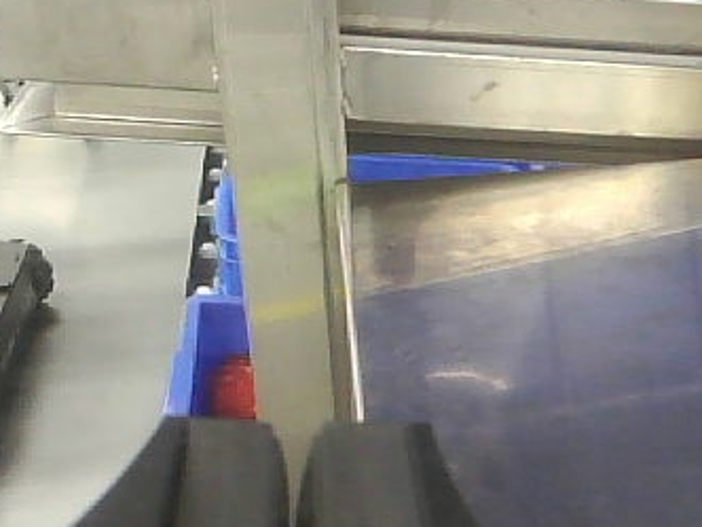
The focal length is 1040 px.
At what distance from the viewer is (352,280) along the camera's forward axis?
458 millimetres

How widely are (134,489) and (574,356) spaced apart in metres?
0.315

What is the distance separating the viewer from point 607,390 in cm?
37.2

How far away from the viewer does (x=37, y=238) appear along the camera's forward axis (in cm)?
245.4

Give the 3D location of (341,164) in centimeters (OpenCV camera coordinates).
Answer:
(-0.5, -5.3, 55.9)

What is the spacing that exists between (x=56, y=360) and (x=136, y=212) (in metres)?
0.737

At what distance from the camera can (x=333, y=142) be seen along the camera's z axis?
21.86 inches

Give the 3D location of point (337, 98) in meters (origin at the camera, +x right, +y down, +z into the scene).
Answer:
(-0.007, -0.087, 0.548)

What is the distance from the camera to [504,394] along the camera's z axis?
1.213 feet

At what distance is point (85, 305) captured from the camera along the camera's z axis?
2.121 m

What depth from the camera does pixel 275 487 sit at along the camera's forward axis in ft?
0.328

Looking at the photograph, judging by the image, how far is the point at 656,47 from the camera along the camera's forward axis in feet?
1.978

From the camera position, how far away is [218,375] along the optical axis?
2.945 ft

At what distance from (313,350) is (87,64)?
0.205 metres

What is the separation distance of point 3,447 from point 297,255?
1249mm

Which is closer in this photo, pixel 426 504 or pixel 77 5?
pixel 426 504

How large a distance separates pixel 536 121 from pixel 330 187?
11.7 centimetres

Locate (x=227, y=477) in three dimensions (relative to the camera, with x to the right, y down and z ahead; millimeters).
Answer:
(-12, 21, 100)

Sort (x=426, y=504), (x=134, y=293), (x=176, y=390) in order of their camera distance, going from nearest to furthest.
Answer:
(x=426, y=504) < (x=176, y=390) < (x=134, y=293)

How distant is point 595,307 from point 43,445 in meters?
1.398

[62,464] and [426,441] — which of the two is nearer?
[426,441]

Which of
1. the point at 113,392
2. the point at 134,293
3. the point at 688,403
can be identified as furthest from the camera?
the point at 134,293

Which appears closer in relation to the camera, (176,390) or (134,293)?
(176,390)
